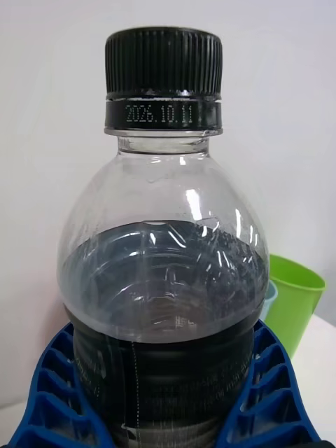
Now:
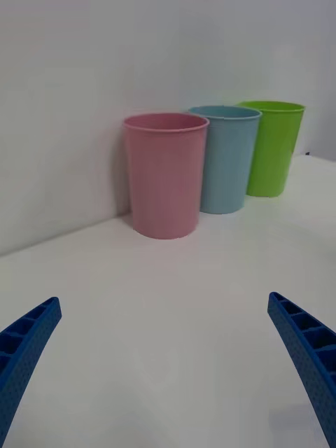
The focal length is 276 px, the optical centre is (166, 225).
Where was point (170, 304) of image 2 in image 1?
out of view
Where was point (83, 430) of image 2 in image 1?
out of view
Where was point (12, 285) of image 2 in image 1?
out of view
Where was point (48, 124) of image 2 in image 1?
out of view
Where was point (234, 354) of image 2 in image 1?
out of view
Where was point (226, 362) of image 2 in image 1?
out of view
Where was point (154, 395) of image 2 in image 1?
out of view
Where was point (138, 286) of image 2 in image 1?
out of view
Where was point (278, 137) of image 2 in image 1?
[288, 319]
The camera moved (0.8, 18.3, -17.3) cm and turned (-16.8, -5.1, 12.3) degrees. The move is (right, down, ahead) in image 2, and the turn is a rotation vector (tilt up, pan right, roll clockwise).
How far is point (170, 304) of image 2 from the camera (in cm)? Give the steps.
Match in image 1: out of view, so can't triangulate
Depth by eye ≈ 42.7 cm
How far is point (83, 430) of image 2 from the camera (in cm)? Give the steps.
Match in image 1: out of view, so can't triangulate
Depth by eye ≈ 27.8 cm
